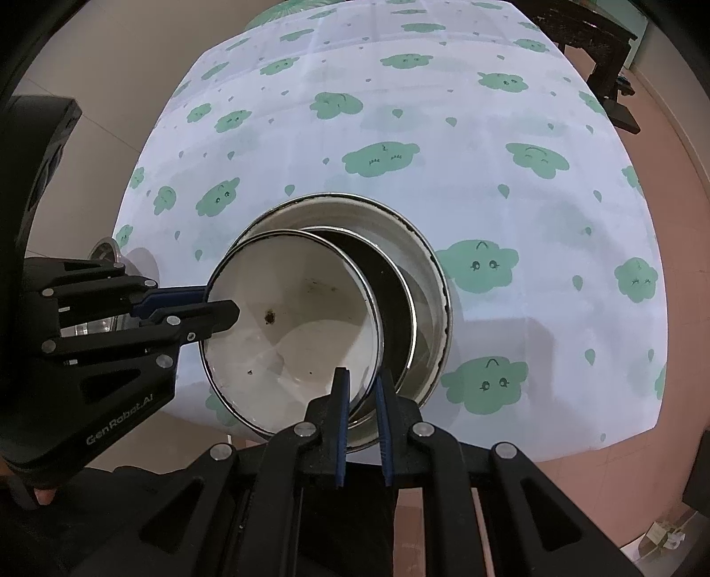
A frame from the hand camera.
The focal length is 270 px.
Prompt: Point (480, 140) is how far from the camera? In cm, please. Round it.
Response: roughly 21 centimeters

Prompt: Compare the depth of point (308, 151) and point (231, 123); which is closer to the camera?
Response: point (308, 151)

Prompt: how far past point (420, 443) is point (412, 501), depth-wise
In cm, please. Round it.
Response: roughly 78 centimeters

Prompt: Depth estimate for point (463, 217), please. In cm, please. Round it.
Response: roughly 20 centimeters

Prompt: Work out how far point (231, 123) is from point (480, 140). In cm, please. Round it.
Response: roughly 32 centimeters

